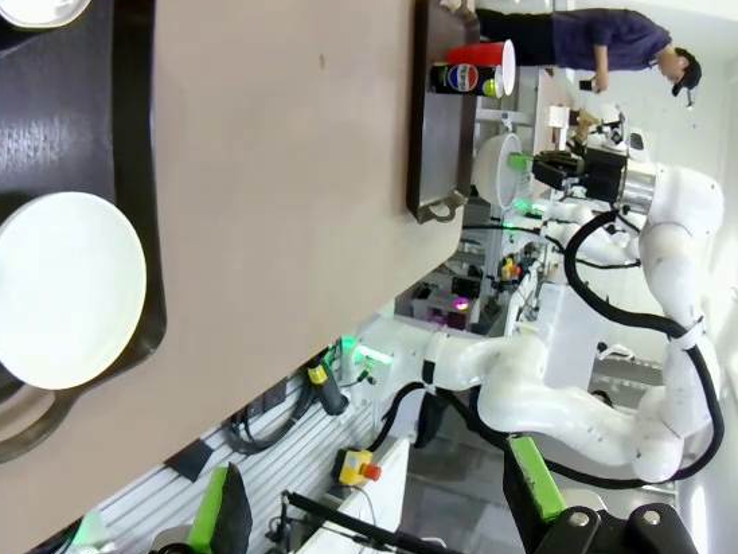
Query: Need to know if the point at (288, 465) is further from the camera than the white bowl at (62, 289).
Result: Yes
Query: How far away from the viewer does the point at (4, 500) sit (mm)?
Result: Approx. 274 millimeters
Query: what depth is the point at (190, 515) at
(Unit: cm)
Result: Approx. 80.4 centimeters
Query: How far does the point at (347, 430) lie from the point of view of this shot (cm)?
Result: Approx. 142.9 centimeters
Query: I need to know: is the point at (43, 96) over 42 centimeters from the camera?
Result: No
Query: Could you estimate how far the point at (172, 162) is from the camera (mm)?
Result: Approx. 391 millimeters
